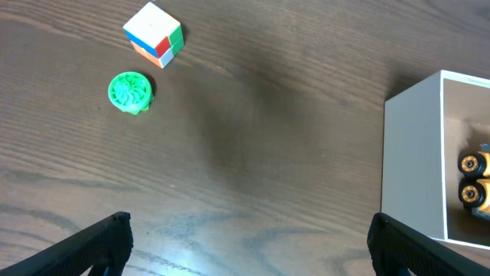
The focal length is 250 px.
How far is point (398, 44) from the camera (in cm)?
40.8
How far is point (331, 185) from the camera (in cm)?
34.0
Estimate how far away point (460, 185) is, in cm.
36.0
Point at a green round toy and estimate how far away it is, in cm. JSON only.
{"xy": [130, 92], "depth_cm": 31.2}
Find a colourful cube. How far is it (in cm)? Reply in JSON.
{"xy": [151, 29], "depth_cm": 30.6}
